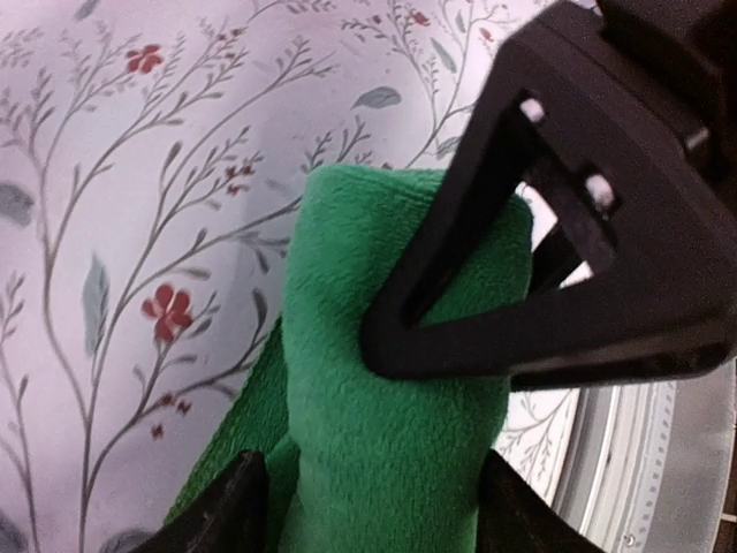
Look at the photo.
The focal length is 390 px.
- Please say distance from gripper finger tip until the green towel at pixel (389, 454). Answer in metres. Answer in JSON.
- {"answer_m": 0.019}
